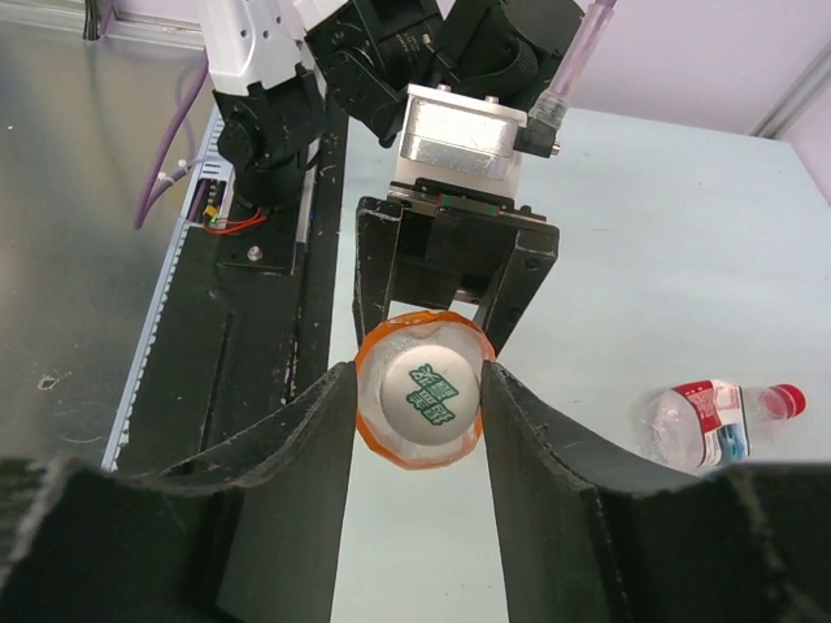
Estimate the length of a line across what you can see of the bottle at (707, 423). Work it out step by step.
Physical size ≈ 15.9 cm
Edge pixels: (646, 436), (805, 404)
Size in pixels = √((805 - 646)² + (436 - 404)²) = 162 px
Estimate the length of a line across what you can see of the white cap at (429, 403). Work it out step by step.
Physical size ≈ 3.1 cm
Edge pixels: (429, 345), (429, 445)
Size in pixels = 445 - 345 = 100 px
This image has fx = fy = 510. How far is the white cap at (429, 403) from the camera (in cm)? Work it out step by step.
Depth = focal length × physical size / size in pixels = 510 × 3.1 / 100 = 15.8 cm
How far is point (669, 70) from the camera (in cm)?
77.6
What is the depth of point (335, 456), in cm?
11.0
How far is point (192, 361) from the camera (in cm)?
43.6
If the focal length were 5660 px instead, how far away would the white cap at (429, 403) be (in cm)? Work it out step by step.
Depth = focal length × physical size / size in pixels = 5660 × 3.1 / 100 = 175.5 cm
